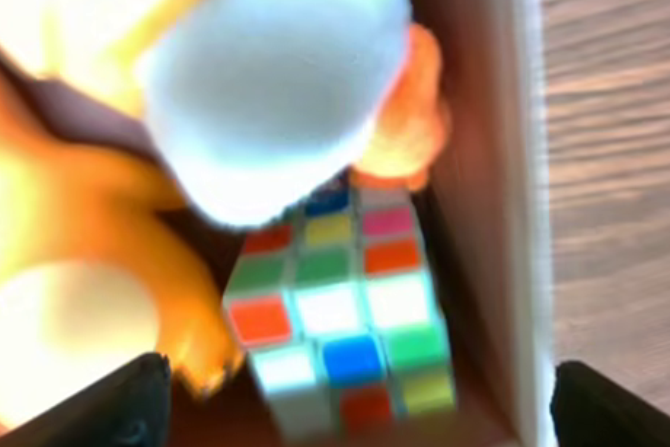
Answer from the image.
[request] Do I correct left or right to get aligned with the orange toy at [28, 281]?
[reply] left
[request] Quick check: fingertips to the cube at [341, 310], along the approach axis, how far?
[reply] 3.4 centimetres
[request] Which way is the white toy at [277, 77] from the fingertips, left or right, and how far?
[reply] 1.8 centimetres to the left
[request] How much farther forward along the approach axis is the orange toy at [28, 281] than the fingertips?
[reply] 2.6 centimetres
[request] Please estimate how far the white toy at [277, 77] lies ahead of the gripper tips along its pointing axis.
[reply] 3.6 centimetres
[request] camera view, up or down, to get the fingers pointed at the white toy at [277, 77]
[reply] up
